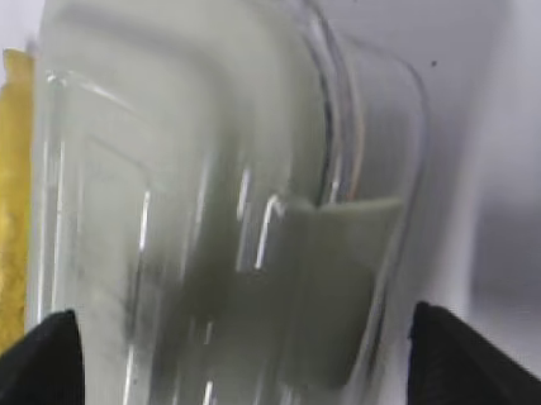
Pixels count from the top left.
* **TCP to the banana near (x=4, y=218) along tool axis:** 14.9 centimeters
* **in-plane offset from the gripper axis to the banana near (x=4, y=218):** left 10.1 centimeters and down 3.8 centimeters
